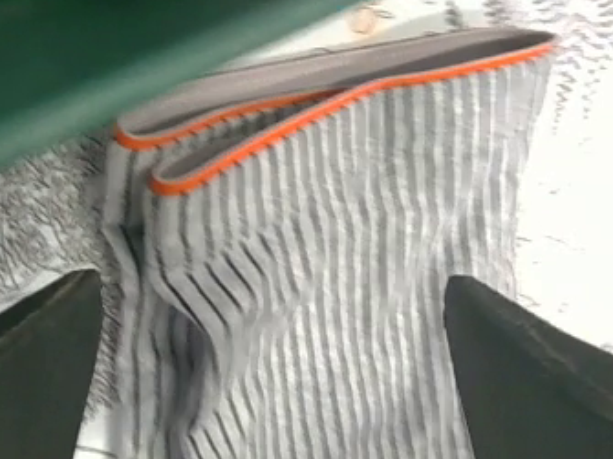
From the lens, pixel 595,324 is about 0.36 m away.
Looking through the camera, pixel 555,423 is about 0.09 m away.
As far as I can tell, pixel 96,333 is 0.14 m from the camera.
The depth at pixel 279,61 is 0.20 m.
Pixel 549,359 has a depth from the camera of 0.10 m.
From pixel 96,333 to pixel 555,423 it is 0.09 m.
